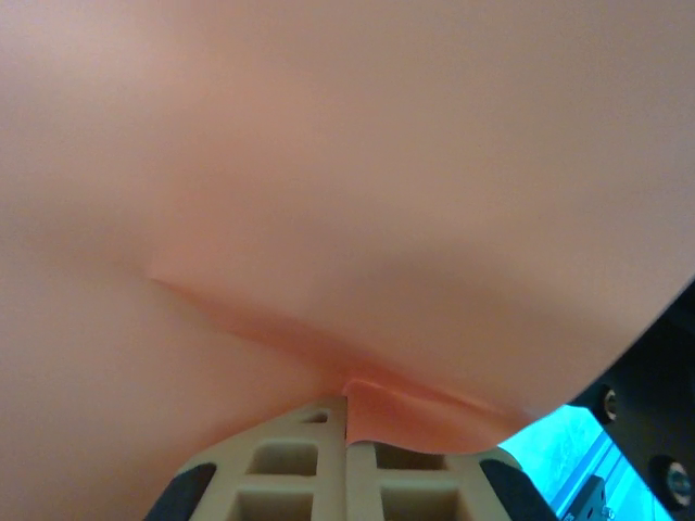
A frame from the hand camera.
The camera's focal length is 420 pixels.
Question: Find the distance between the spot at (629, 483) and the camera.
Answer: around 50.4 centimeters

Question: I'd like to know the distance between the spot at (54, 34) and the spot at (130, 383).
Answer: around 5.8 centimeters

Question: the camera and the spot at (148, 132) more than 11 centimeters apart? (Y/N)
Answer: N

Question: Kindly provide the distance between the spot at (62, 182) and the spot at (148, 132).
Answer: around 1.7 centimeters

